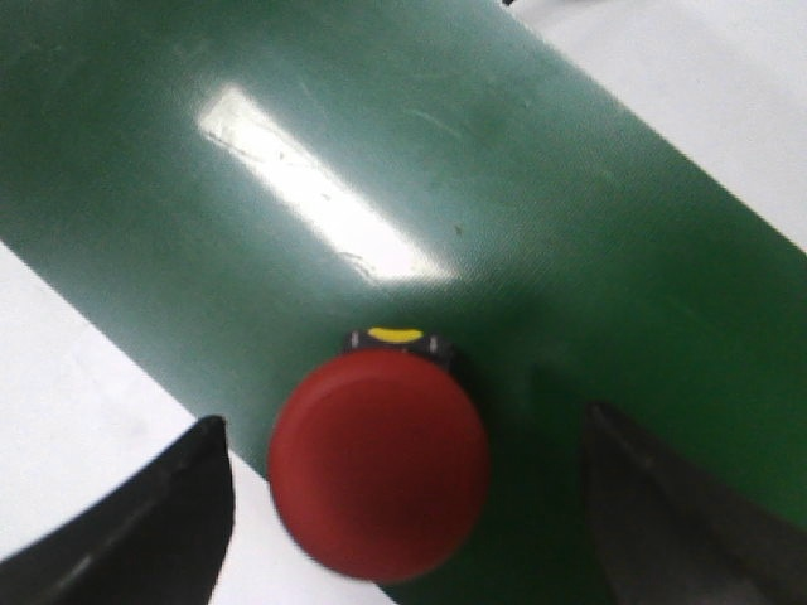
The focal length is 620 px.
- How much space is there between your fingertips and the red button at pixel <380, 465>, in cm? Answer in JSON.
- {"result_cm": 0.7}
